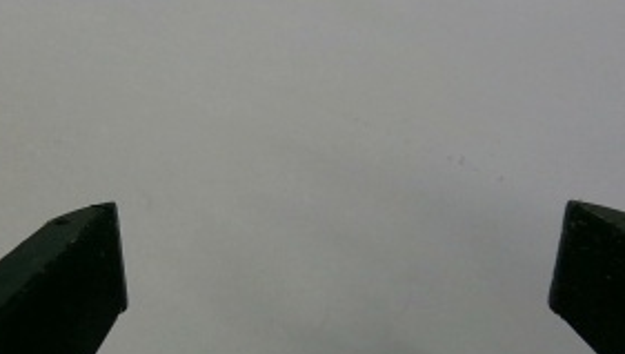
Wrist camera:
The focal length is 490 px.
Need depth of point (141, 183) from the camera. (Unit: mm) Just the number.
180

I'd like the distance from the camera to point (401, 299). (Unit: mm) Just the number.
146

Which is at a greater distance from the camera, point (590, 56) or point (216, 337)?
point (590, 56)

